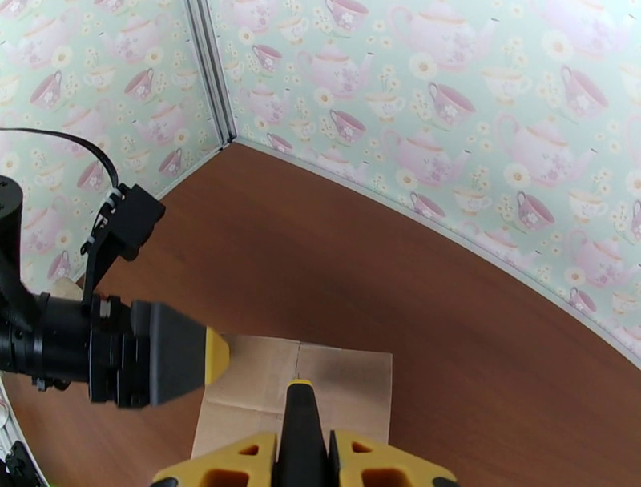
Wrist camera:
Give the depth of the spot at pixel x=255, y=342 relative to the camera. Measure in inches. ~9.5 in.
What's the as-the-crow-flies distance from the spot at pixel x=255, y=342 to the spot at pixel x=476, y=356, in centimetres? ~29.7 cm.
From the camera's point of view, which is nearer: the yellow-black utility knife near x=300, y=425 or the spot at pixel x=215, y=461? The spot at pixel x=215, y=461.
